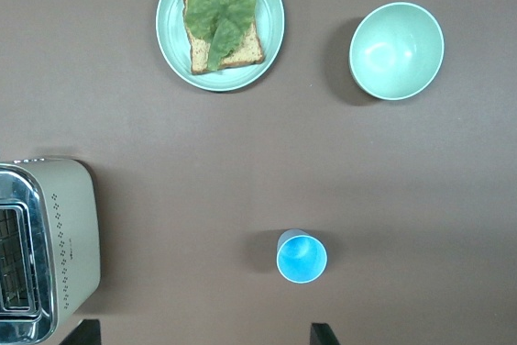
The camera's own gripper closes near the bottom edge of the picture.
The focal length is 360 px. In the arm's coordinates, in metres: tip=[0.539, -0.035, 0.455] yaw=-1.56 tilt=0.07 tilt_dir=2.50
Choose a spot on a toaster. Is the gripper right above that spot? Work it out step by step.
Toaster: pixel (33, 208)
Going straight down, the gripper lands at: (233, 205)
Offset right in the image: about -0.253 m
Offset up in the image: about 0.024 m
Image right, in the arm's axes = (cos(yaw), sin(yaw)) = (cos(-1.56), sin(-1.56)) = (0.011, -1.000)
Image up, in the arm's axes = (-sin(yaw), cos(yaw)) = (1.000, 0.011)
Move = offset right * image right + offset up * image up = -0.253 * (0.011, -1.000) + 0.024 * (1.000, 0.011) = (0.021, 0.253) m
Target = tip + move = (0.539, -0.035) + (0.021, 0.253) = (0.560, 0.218) m
Distance to move = sqrt(0.021^2 + 0.253^2) = 0.254 m
Lined up (within 0.02 m)? 0.254 >= 0.02, so no
